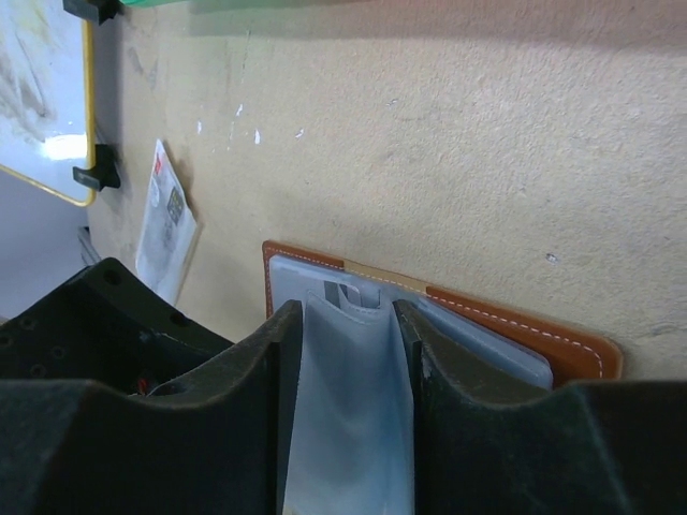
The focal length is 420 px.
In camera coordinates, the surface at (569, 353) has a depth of 0.109 m.
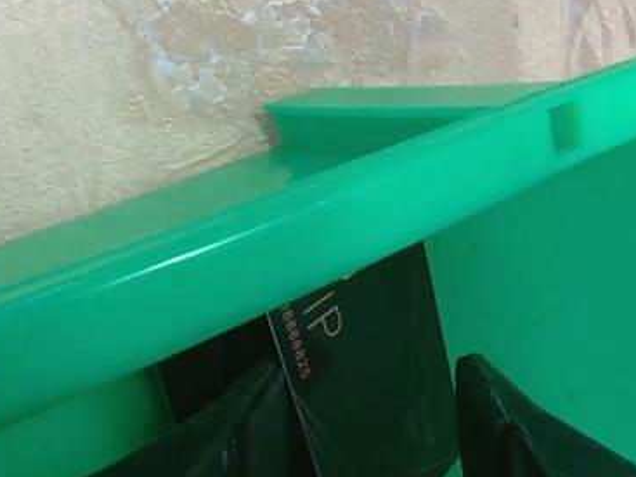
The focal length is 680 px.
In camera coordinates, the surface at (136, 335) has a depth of 0.063 m.
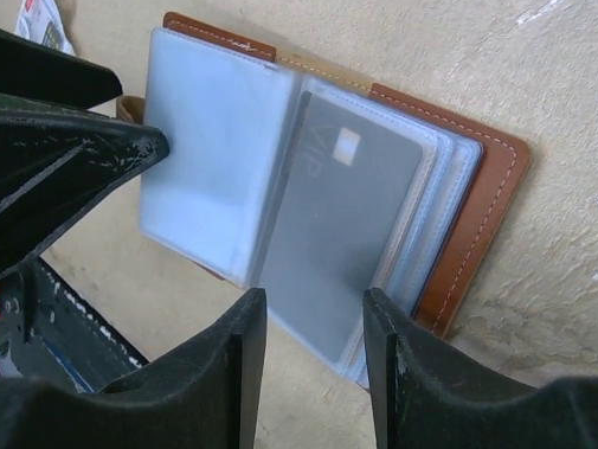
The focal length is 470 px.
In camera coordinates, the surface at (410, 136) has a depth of 0.141 m.
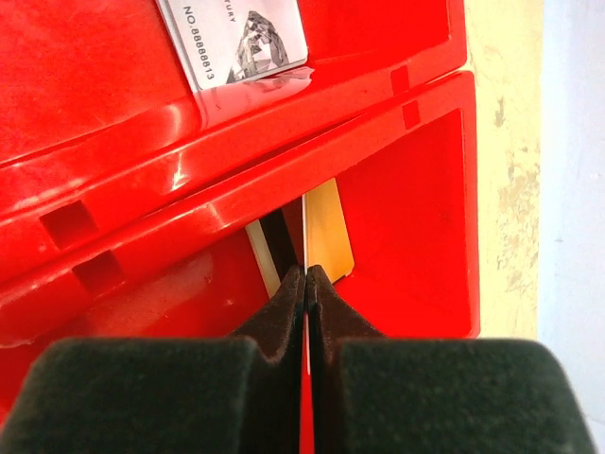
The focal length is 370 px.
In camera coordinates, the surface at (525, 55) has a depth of 0.290 m.
